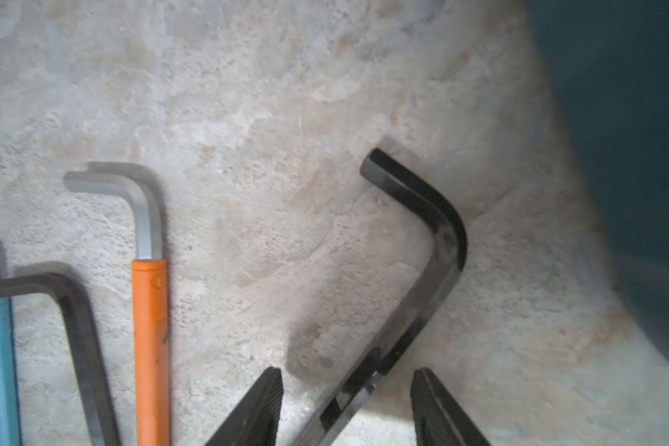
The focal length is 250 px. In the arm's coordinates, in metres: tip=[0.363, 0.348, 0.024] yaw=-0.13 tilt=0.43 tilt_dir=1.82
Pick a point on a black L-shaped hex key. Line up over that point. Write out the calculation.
Black L-shaped hex key: at (50, 284)
Where the gripper would land: (351, 368)
Gap right in the picture ≈ -0.137 m
Gap up in the picture ≈ 0.027 m
Picture right, in the arm's axes = (cos(yaw), sin(yaw)) = (cos(-0.13), sin(-0.13)) = (0.992, -0.130)
Picture up, in the arm's axes = (-sin(yaw), cos(yaw)) = (0.130, 0.992)
Move = gap right * picture right + gap up * picture up = -0.137 * (0.992, -0.130) + 0.027 * (0.130, 0.992) = (-0.132, 0.045) m
Target = tip + move = (0.363, 0.348) + (-0.132, 0.045) = (0.231, 0.393) m
Distance to move = sqrt((-0.132)^2 + 0.045^2) = 0.139 m
Already lined up (within 0.02 m)? 0.139 >= 0.02, so no
